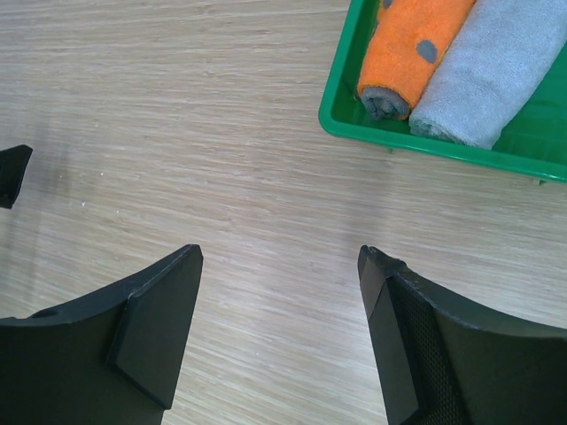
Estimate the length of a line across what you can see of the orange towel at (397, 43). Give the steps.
Physical size ≈ 5.8 cm
Endpoints: (375, 31), (436, 66)
Size in the image = √((436 - 375)² + (66 - 31)²) = 70 px
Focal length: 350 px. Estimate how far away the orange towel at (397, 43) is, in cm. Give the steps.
Distance = focal length × physical size / size in the image = 350 × 5.8 / 70 = 29.0 cm
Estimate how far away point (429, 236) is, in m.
0.320
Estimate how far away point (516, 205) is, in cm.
29.6
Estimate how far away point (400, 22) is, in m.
0.274
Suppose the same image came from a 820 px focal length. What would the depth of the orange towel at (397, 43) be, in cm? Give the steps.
Distance = focal length × physical size / size in the image = 820 × 5.8 / 70 = 67.9 cm
